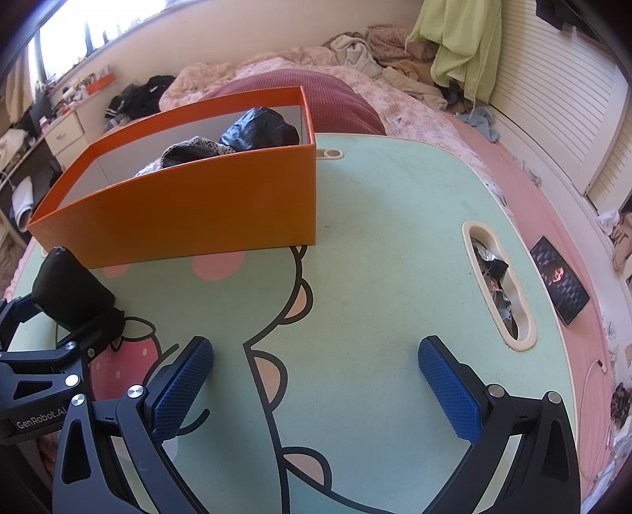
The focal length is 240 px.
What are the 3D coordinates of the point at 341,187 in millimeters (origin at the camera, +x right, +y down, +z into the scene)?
(20, -72, 196)

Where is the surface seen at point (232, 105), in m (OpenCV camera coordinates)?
(-0.079, -0.159, 0.184)

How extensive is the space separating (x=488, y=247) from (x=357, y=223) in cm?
11.6

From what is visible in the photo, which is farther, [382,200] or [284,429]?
[382,200]

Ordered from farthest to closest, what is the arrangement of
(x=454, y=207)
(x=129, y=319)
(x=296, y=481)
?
1. (x=454, y=207)
2. (x=129, y=319)
3. (x=296, y=481)

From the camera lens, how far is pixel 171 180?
0.105 meters

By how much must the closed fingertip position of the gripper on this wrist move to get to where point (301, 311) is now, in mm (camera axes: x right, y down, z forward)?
(-9, -16, 5)

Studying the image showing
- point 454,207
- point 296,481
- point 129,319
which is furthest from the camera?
point 454,207

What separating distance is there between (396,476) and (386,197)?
19.1cm

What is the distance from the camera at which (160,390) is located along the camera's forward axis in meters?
0.067

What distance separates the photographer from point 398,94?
631 millimetres

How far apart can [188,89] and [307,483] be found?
1268 mm

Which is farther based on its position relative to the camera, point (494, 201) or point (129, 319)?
point (494, 201)

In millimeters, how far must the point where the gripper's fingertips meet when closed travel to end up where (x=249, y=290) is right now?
51

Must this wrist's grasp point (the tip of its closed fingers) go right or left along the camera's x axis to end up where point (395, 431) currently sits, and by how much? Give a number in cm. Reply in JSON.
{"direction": "right", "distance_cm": 3.7}

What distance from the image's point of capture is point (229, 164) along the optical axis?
0.104 m

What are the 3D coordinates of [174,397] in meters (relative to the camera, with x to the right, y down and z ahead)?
(-0.052, 0.045, 0.072)

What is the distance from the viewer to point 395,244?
0.530ft

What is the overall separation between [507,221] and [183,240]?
0.273 m

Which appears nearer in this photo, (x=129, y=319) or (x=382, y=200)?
(x=129, y=319)

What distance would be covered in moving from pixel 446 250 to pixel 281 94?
0.629ft

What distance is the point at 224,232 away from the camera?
0.463ft

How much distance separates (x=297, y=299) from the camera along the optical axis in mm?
139

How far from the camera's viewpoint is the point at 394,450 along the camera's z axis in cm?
9.2

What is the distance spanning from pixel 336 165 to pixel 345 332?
0.521 ft

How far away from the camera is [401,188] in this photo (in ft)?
0.647

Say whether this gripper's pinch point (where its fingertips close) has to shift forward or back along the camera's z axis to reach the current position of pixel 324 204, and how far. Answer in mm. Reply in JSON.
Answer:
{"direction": "forward", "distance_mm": 55}
